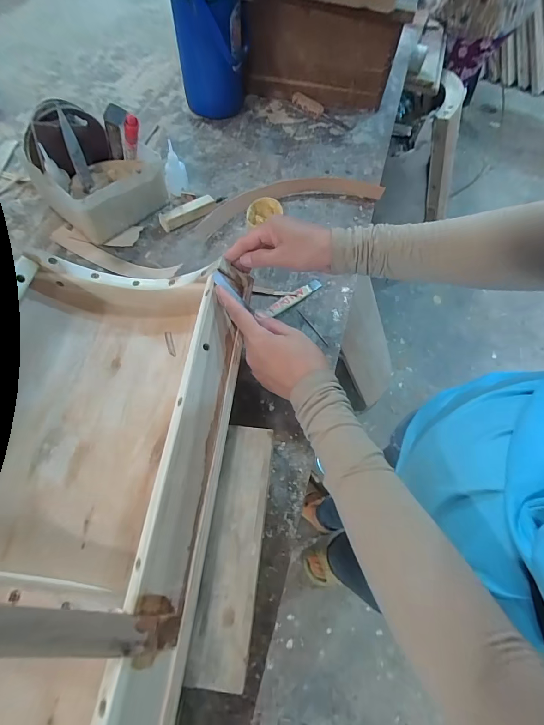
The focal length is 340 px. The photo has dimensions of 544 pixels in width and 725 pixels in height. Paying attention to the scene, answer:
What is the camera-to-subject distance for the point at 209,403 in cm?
33.1

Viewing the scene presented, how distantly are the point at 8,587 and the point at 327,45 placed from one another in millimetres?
953

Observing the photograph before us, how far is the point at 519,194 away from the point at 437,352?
128.8 cm

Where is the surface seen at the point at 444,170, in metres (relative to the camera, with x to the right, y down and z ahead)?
(0.639, -0.715, 1.248)

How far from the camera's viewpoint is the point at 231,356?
36.1 cm

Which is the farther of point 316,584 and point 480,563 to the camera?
point 316,584

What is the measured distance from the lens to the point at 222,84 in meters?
0.692

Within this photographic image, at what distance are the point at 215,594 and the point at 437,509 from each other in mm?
200

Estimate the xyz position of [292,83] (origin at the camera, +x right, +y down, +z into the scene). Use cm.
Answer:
(4.3, -60.1, 72.3)

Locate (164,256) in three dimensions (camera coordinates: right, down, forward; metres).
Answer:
(-0.169, -0.167, 0.530)

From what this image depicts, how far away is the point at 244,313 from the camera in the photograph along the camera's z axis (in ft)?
1.146

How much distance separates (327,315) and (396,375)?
991 mm

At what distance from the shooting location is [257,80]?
72.9 centimetres

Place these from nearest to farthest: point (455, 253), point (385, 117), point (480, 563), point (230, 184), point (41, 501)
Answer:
point (480, 563), point (455, 253), point (41, 501), point (230, 184), point (385, 117)

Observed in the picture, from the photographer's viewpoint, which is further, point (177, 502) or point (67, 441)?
point (67, 441)

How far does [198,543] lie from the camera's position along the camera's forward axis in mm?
282

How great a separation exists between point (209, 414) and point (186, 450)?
0.139 ft

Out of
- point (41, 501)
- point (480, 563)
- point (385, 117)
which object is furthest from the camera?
point (385, 117)

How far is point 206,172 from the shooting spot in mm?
632

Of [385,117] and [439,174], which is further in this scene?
[439,174]

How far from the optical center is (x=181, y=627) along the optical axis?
0.254m

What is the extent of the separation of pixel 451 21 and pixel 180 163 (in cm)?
125.0

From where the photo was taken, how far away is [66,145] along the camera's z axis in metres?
0.484
